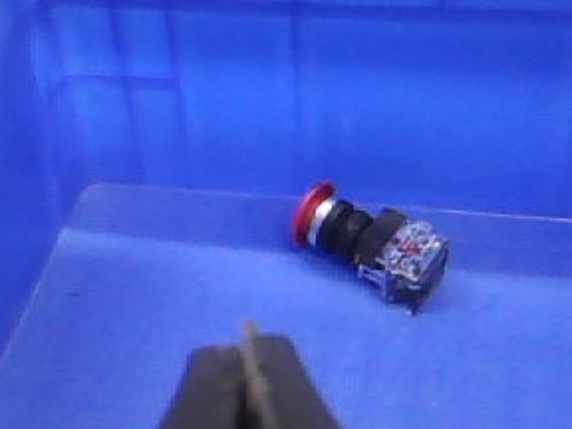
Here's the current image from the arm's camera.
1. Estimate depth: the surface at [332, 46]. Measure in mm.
480 mm
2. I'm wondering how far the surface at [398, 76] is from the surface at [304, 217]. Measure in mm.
86 mm
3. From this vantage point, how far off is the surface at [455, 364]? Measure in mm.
471 mm
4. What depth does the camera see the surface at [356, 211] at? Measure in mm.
506 mm
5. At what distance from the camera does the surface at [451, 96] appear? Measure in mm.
490 mm
